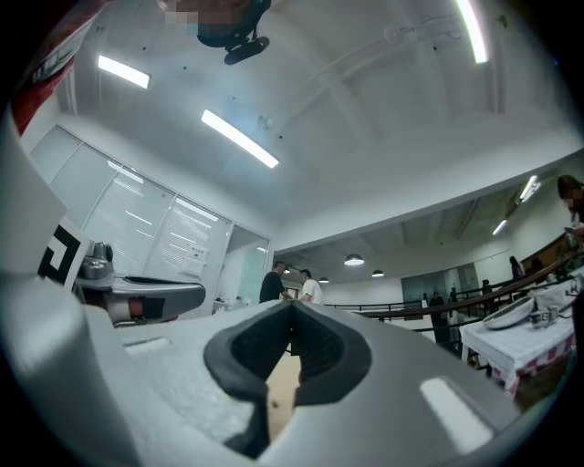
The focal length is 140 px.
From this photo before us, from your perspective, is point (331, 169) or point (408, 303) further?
point (408, 303)

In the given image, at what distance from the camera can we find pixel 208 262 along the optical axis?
1.999 metres

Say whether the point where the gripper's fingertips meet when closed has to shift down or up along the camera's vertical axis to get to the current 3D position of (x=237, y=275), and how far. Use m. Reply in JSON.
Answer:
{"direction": "down", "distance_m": 0.791}

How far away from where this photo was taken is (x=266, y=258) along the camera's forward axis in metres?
2.916

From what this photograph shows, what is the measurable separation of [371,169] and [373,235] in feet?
10.569

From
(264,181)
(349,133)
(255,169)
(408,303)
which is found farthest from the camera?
(408,303)

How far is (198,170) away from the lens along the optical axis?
2.224m

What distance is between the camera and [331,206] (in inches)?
96.98

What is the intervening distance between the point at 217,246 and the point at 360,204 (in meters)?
2.471

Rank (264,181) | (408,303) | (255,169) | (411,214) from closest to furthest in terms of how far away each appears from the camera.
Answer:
(411,214) → (255,169) → (264,181) → (408,303)

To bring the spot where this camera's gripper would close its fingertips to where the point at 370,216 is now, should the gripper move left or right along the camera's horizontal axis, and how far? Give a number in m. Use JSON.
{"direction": "right", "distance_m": 1.123}

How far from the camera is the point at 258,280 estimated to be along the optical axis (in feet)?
8.906

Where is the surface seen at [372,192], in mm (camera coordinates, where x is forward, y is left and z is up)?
(1955, -1245, 626)

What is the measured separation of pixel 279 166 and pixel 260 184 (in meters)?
0.697

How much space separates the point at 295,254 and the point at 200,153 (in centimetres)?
521.5

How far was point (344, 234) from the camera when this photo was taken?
2150 millimetres

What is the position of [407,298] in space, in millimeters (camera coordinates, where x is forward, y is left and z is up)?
(4709, -5020, -2927)

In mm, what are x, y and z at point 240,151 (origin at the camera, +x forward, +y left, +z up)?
(2346, 1030, 1564)

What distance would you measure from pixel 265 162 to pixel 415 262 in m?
6.613

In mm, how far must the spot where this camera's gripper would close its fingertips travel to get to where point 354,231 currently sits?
2132

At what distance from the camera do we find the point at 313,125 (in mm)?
2026

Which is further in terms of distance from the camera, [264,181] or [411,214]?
[264,181]

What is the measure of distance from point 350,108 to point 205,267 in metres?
3.474

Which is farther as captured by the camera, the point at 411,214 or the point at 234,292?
the point at 234,292

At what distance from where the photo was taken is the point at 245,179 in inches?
113.99

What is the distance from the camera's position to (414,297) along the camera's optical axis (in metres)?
4.502

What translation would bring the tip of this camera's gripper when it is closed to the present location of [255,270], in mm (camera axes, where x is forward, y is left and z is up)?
(2661, 781, -740)
